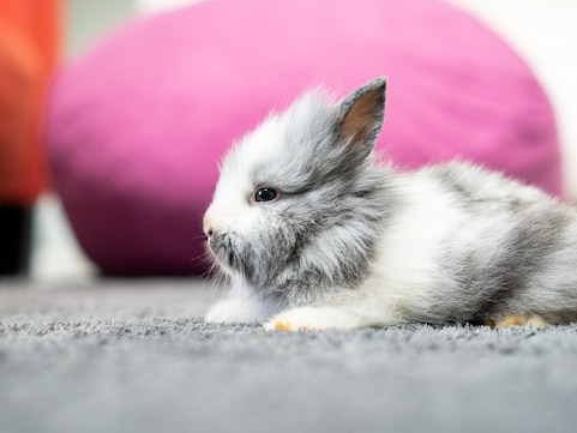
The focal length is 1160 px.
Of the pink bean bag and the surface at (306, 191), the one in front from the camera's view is the surface at (306, 191).
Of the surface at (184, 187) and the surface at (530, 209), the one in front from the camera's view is the surface at (530, 209).
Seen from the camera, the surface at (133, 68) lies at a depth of 6.8 ft.
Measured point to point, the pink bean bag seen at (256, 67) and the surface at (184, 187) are 0.8 ft apart.
